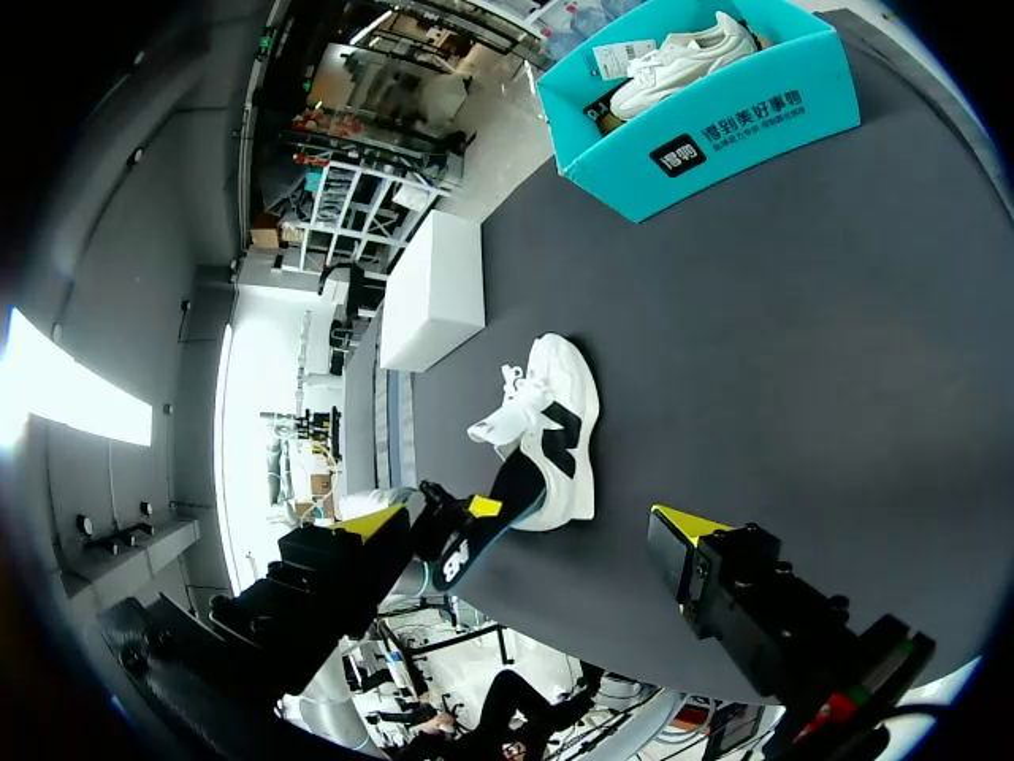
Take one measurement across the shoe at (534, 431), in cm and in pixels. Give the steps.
Real span ≈ 16.7 cm
Edges: (469, 428), (590, 434)
Span in the image = sqrt((590 - 469)^2 + (434 - 428)^2) = 121 px
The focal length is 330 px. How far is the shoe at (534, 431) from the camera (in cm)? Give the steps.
Distance from the camera = focal length * real span / span in the image = 330 * 16.7 / 121 = 45.5 cm
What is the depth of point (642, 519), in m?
0.400
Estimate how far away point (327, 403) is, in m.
3.683
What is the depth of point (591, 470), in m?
0.452
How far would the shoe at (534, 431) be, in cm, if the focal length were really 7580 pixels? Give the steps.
Distance from the camera = focal length * real span / span in the image = 7580 * 16.7 / 121 = 1046.2 cm
